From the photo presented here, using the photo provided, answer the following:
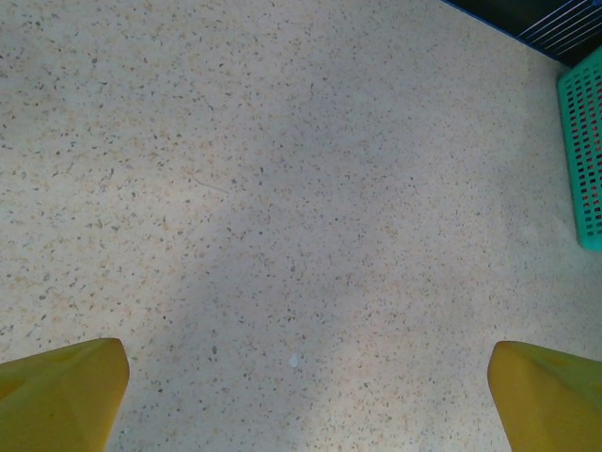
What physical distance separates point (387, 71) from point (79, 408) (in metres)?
0.402

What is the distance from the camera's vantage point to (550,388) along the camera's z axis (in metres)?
0.071

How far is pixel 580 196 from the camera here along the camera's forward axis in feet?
1.729

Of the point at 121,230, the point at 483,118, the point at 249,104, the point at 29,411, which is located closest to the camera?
the point at 29,411

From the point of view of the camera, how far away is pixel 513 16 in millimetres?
533

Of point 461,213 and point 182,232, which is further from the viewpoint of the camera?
point 461,213

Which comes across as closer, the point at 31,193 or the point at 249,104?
the point at 31,193

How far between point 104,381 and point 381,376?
27.6cm

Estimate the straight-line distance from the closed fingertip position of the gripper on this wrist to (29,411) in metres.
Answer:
0.057

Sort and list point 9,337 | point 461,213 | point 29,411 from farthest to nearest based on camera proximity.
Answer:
point 461,213, point 9,337, point 29,411

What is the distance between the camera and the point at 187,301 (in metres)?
0.250

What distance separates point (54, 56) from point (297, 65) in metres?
0.190

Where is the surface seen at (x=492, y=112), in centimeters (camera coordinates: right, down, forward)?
(25.3, -14.9, 47.9)

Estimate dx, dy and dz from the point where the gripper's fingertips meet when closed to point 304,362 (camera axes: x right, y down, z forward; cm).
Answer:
(0.1, 7.2, 19.1)

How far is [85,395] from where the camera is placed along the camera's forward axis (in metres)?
0.078

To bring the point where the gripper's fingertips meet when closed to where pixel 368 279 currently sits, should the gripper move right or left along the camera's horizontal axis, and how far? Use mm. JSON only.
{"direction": "right", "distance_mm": 59}

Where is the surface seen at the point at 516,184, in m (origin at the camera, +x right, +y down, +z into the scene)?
(0.284, -0.054, 0.477)

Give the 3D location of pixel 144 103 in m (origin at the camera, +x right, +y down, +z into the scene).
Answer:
(-0.112, -0.087, 0.260)

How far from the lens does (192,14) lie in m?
0.292

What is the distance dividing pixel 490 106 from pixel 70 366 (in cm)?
53.8

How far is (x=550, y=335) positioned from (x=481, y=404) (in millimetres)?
159

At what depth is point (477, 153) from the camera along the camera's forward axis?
1.464ft

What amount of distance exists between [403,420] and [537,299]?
10.11 inches

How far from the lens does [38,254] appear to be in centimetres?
21.4

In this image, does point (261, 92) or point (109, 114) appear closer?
point (109, 114)

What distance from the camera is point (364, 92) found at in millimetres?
370

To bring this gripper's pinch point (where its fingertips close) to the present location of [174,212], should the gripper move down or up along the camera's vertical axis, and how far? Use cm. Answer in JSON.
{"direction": "up", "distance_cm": 4.3}
